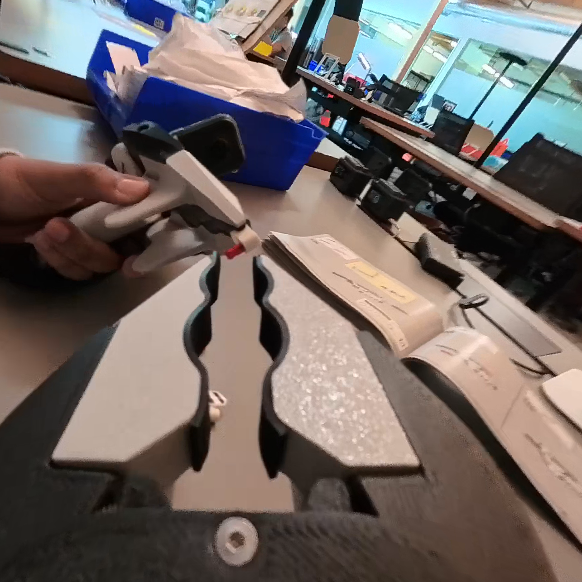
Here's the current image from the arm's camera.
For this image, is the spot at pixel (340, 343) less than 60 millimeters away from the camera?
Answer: no
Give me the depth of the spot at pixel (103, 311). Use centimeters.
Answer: about 22.9 centimeters
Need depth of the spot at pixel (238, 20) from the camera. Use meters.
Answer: about 1.058 meters
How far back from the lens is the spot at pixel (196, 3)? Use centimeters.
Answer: about 379.2 centimeters
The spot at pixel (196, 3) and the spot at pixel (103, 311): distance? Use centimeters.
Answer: about 481.3 centimeters
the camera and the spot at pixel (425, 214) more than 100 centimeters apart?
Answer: yes
